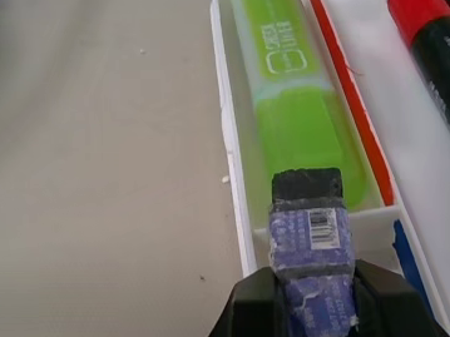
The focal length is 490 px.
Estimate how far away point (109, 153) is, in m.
0.164
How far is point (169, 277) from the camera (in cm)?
13.8
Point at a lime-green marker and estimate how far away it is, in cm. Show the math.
Position in the image: (302, 123)
Edge pixels: (253, 105), (330, 81)
Size in the image = √((330 - 253)² + (105 - 81)²) = 81 px
True size ≈ 2.3 cm
Depth = focal length × true size / size in the image = 490 × 2.3 / 81 = 13.9 cm
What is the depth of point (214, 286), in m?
0.135
